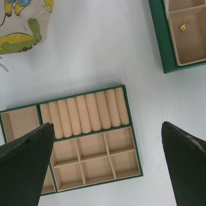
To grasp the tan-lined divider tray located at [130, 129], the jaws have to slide right.
